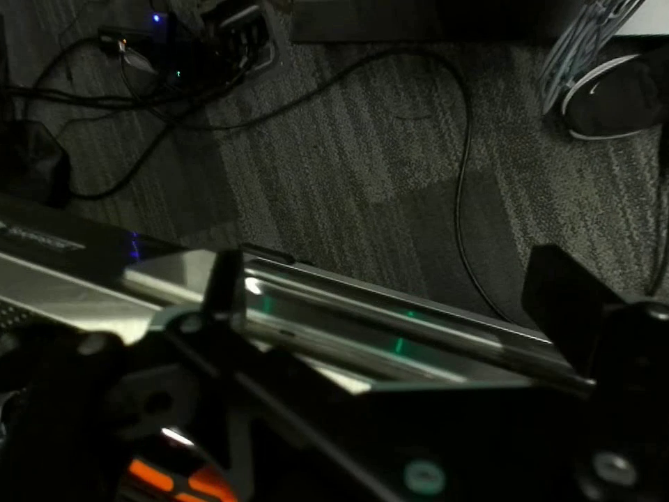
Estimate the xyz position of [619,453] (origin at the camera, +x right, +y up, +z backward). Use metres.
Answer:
(0.039, -0.028, -0.072)

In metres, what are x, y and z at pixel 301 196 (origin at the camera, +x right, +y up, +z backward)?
(-0.070, 0.114, -1.075)

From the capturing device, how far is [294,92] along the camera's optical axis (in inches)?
41.85

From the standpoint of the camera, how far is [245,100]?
109.8cm

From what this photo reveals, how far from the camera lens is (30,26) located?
3.934 feet

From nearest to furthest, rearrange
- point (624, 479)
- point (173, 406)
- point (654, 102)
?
1. point (624, 479)
2. point (173, 406)
3. point (654, 102)

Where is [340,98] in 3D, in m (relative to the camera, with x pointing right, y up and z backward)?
(0.011, 0.307, -1.033)

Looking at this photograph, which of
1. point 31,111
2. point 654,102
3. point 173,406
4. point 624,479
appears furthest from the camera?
point 31,111

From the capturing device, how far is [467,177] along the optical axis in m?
0.99

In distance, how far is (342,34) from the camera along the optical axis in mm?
1004

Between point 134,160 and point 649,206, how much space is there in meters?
1.04

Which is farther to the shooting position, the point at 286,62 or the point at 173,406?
the point at 286,62

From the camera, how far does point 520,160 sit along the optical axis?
0.96 metres

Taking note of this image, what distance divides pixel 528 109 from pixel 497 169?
0.12 m

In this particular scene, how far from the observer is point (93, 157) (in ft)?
3.92

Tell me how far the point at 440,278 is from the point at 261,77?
56.2cm

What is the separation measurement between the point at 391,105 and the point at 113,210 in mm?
705

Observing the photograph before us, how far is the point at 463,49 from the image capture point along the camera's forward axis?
97.6cm

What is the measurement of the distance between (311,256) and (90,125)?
625 millimetres

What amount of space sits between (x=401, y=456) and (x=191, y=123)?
116.3 cm

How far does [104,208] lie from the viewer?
1226mm

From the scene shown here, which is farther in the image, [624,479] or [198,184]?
[198,184]
